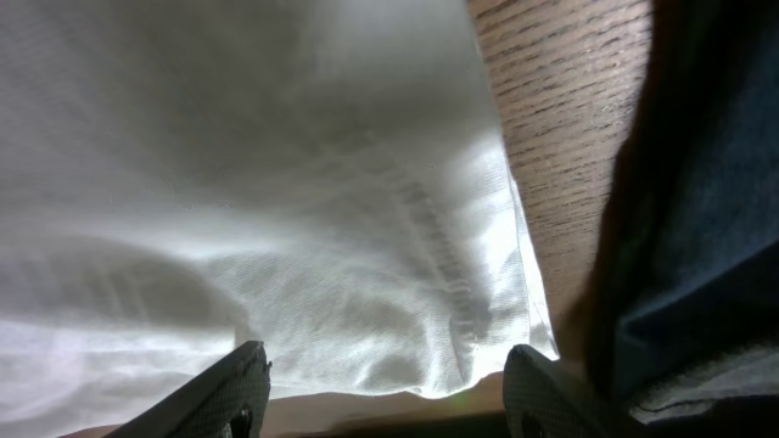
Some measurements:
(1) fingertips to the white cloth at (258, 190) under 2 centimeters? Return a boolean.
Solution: False
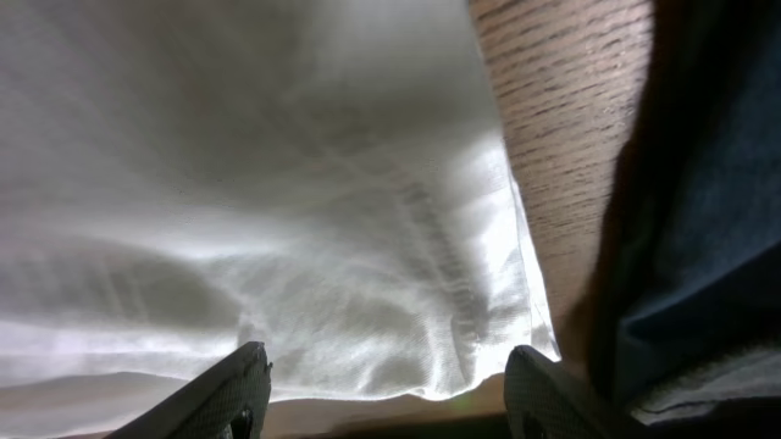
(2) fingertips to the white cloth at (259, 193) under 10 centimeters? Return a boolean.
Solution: True
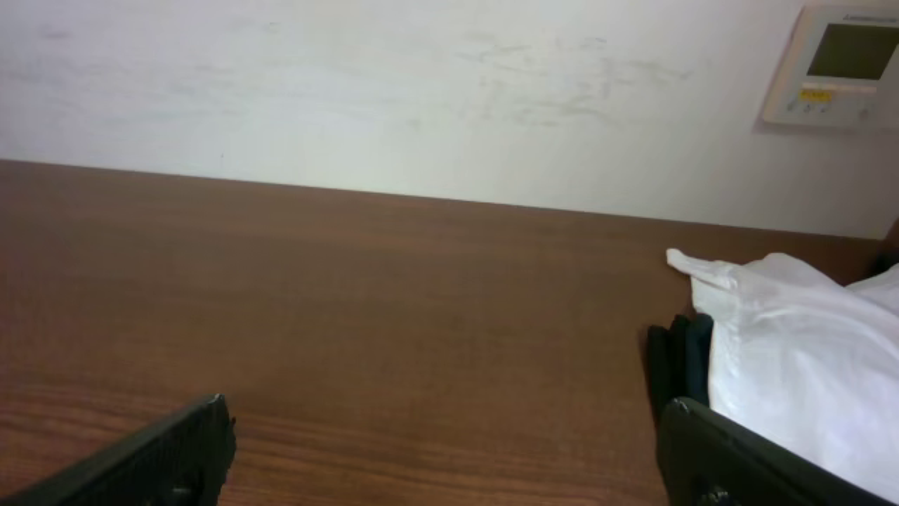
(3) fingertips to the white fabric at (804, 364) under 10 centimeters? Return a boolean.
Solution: False
